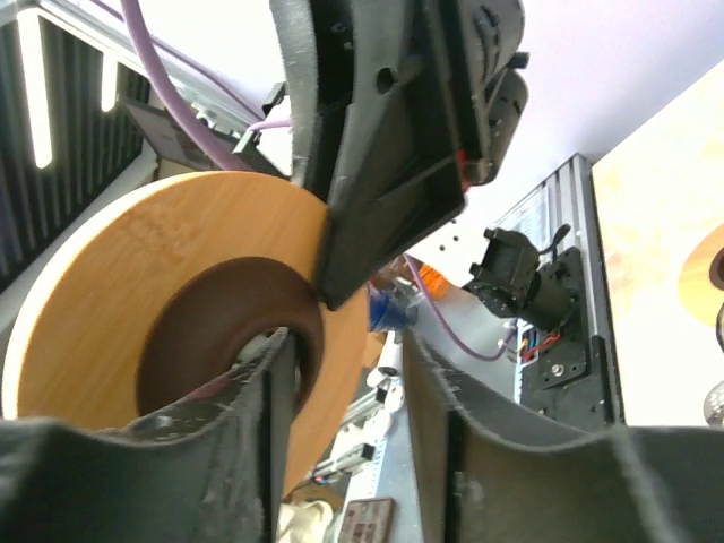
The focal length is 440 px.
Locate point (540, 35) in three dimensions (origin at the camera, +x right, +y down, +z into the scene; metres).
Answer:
(0.247, -0.332, 0.608)

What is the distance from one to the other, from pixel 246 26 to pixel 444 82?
2.202 feet

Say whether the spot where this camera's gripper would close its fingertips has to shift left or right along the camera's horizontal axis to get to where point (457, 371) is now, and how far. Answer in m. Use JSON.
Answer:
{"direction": "right", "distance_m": 0.026}

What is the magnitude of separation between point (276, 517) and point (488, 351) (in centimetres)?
62.0

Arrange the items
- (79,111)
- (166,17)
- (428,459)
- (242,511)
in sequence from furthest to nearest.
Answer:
1. (79,111)
2. (166,17)
3. (428,459)
4. (242,511)

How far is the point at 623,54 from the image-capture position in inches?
23.63

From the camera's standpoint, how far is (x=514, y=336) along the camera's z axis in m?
0.635

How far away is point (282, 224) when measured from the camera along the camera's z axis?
14.1 cm

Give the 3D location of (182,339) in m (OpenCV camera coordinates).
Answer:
(-0.048, 0.017, 0.117)

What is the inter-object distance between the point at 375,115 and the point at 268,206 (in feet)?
0.163

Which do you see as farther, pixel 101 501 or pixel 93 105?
pixel 93 105

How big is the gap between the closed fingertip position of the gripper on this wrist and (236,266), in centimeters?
4.5

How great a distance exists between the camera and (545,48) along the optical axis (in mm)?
618

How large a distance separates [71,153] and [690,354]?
384.3 centimetres

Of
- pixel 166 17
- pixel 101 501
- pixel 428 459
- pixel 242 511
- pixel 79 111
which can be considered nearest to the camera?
pixel 101 501

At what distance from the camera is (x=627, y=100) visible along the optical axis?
0.642 meters

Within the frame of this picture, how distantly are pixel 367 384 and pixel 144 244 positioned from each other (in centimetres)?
91.0

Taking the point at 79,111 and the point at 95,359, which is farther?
the point at 79,111

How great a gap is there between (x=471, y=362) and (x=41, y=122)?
10.583ft

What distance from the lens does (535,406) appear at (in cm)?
52.1

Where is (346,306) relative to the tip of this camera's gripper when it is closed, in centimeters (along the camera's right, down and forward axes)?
(-0.2, -0.9, 1.4)

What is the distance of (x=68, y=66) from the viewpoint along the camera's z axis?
2819 mm

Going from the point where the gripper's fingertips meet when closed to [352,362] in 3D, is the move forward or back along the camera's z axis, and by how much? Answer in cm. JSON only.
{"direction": "forward", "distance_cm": 2.0}

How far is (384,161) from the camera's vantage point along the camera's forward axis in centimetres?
16.1

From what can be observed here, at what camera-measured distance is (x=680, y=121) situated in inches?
21.43

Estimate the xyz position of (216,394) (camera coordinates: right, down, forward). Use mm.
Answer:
(-29, 24, 88)

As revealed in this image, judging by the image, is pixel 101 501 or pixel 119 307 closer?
pixel 101 501
